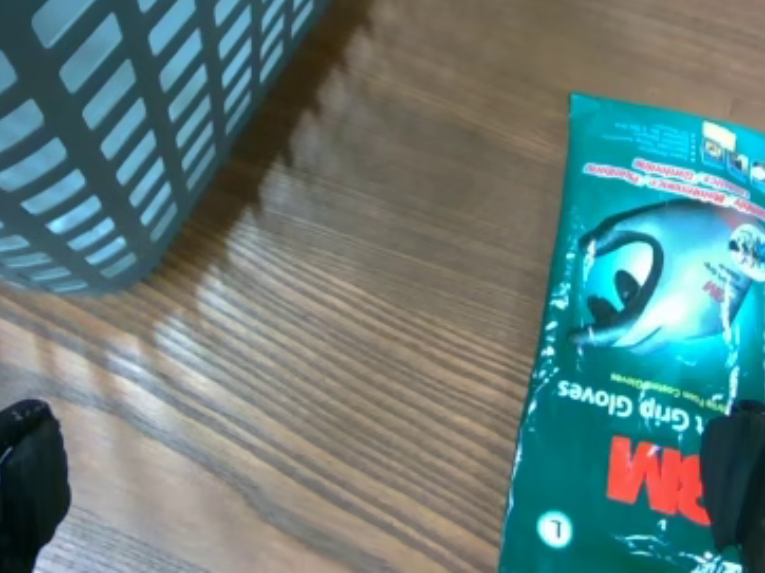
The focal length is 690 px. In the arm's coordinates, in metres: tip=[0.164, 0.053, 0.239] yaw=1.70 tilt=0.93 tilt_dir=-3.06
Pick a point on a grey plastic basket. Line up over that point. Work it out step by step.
Grey plastic basket: at (5, 45)
Where the gripper would land: (357, 514)
Gap right in the picture ≈ -0.092 m
Gap up in the picture ≈ 0.094 m
Picture right, in the arm's axes = (cos(yaw), sin(yaw)) = (cos(1.70), sin(1.70)) = (-0.129, 0.992)
Picture up, in the arm's axes = (-sin(yaw), cos(yaw)) = (-0.992, -0.129)
Move = gap right × picture right + gap up × picture up = -0.092 × (-0.129, 0.992) + 0.094 × (-0.992, -0.129) = (-0.081, -0.103) m
Target = tip + move = (0.164, 0.053) + (-0.081, -0.103) = (0.083, -0.050) m
Distance to move = √((-0.081)² + (-0.103)²) = 0.131 m
Lined up already (within 0.02 m)? 0.131 ≥ 0.02, so no
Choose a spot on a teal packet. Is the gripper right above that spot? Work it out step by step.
Teal packet: at (662, 337)
Where the gripper would land: (357, 514)
Gap right in the picture ≈ 0.156 m
Gap up in the picture ≈ 0.084 m
Picture right, in the arm's axes = (cos(yaw), sin(yaw)) = (cos(1.70), sin(1.70)) = (-0.129, 0.992)
Picture up, in the arm's axes = (-sin(yaw), cos(yaw)) = (-0.992, -0.129)
Move = gap right × picture right + gap up × picture up = 0.156 × (-0.129, 0.992) + 0.084 × (-0.992, -0.129) = (-0.103, 0.144) m
Target = tip + move = (0.164, 0.053) + (-0.103, 0.144) = (0.061, 0.197) m
Distance to move = √((-0.103)² + 0.144²) = 0.177 m
Lined up (within 0.02 m)? 0.177 ≥ 0.02, so no
